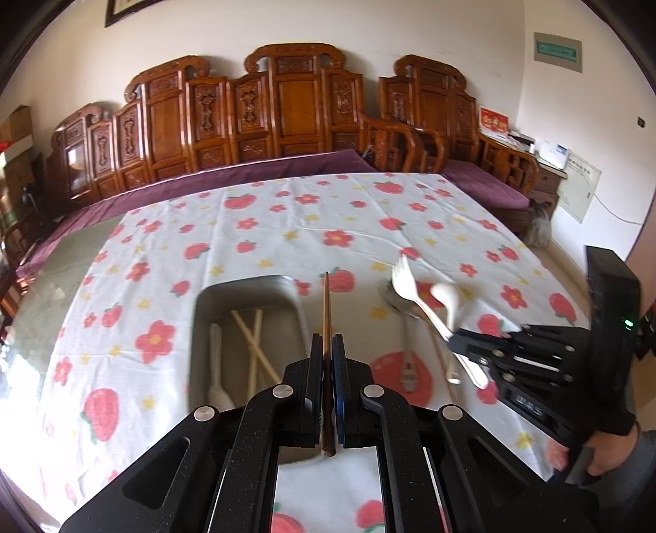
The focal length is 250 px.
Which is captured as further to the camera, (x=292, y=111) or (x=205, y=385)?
(x=292, y=111)

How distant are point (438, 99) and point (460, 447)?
167.1 centimetres

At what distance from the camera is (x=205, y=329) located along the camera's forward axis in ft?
0.91

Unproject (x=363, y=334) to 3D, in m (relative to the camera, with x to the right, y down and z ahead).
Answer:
(0.044, 0.068, 0.303)

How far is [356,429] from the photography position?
0.220 ft

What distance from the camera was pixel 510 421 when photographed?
203 mm

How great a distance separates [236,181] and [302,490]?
1.04m

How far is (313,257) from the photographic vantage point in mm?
408

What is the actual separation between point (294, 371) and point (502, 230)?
0.63m

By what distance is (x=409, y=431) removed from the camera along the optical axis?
61mm

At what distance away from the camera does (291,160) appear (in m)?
1.10

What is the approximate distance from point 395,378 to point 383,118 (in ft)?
4.42

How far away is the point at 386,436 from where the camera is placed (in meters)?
0.06

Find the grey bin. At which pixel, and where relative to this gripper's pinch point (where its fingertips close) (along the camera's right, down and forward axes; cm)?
[246, 286], offset (-9.8, -2.5, 16.6)

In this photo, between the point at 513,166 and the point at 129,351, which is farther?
the point at 513,166

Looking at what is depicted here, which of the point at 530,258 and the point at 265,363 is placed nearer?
the point at 265,363

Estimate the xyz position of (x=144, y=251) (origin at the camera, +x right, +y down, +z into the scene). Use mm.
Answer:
(-382, -57, 421)

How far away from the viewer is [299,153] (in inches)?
46.56

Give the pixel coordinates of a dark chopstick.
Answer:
(326,304)
